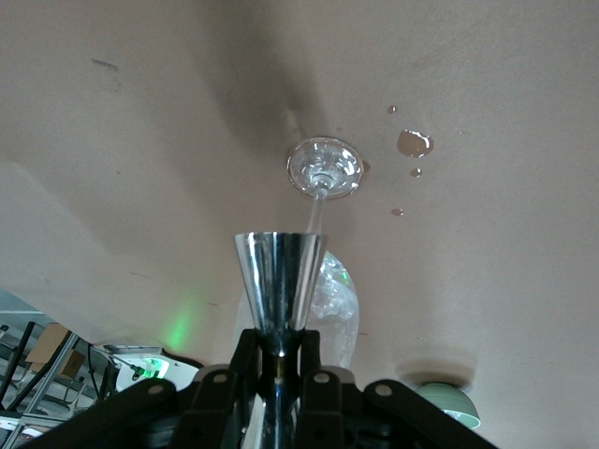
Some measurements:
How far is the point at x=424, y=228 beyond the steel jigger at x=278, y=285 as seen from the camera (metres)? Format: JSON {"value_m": 0.227}
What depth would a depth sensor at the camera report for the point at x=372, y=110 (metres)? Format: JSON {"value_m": 0.272}
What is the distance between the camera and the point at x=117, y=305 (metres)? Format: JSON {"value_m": 0.627}
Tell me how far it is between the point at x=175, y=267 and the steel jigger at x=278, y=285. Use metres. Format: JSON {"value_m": 0.400}
